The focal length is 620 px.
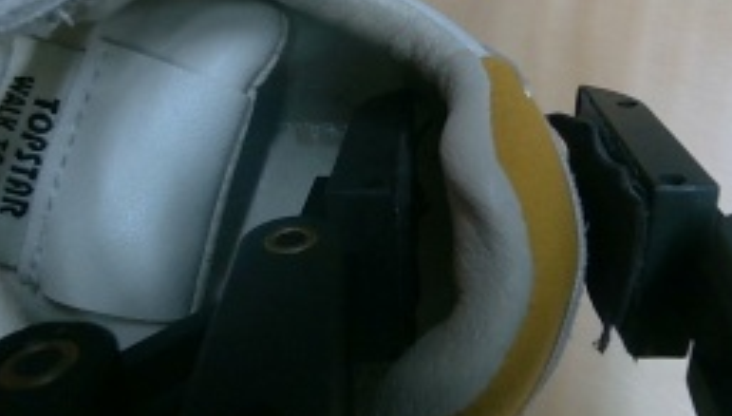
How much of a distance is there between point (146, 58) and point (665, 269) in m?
0.09

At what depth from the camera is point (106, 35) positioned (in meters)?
0.11

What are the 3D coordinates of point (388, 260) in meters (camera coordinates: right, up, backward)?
(0.003, -0.007, -0.081)

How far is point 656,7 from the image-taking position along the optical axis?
0.17 metres

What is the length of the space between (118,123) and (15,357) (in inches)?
2.10

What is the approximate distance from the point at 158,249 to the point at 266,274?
1.79 inches

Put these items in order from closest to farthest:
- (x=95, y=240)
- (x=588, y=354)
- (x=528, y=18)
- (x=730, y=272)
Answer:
(x=730, y=272), (x=95, y=240), (x=588, y=354), (x=528, y=18)

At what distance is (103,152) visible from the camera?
110mm

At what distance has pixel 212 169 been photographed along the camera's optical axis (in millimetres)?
112

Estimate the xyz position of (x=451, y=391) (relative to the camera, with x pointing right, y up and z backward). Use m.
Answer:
(0.011, -0.024, -0.081)

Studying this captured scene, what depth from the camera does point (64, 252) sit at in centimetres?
11.0

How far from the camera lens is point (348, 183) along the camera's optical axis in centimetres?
8.2

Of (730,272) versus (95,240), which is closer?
(730,272)

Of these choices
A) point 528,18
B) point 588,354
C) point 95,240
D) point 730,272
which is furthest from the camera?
point 528,18

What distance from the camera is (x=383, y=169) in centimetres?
8.4

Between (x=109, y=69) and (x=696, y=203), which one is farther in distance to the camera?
(x=109, y=69)

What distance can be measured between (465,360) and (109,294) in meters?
0.06

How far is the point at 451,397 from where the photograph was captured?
0.08 m

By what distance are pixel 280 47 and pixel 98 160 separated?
0.04 m

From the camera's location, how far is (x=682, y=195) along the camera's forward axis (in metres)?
0.07

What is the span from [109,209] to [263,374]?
2.47 inches

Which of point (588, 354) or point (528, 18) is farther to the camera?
point (528, 18)

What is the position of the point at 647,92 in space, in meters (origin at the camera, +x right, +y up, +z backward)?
(0.083, 0.034, -0.170)
